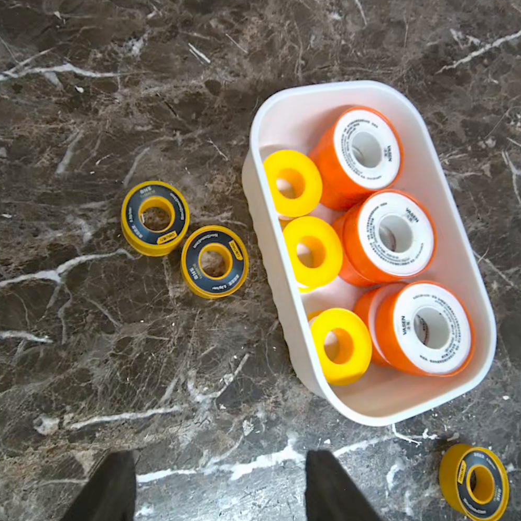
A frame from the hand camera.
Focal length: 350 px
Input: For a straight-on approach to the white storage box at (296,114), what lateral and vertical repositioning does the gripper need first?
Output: Right 6.9 cm, then up 6.1 cm
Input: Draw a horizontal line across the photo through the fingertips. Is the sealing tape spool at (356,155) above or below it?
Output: Above
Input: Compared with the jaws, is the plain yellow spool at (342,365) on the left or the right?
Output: Right
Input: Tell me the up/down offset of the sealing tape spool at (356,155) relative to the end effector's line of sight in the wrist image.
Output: Up 2.9 cm
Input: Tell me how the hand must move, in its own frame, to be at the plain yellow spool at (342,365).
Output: Right 10.1 cm, then down 10.7 cm, then forward 15.9 cm
